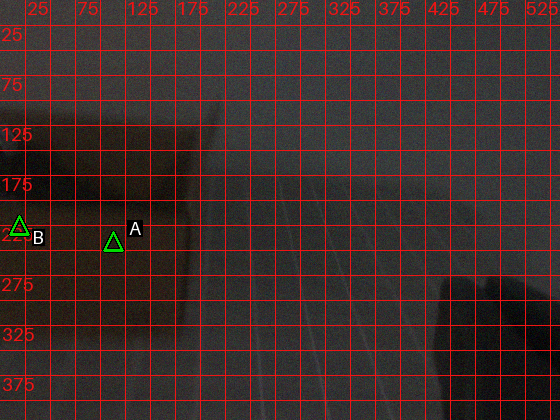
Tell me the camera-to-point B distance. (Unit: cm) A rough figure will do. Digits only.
38
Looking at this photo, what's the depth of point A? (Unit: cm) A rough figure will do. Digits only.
39
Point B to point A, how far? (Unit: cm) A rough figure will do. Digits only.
6
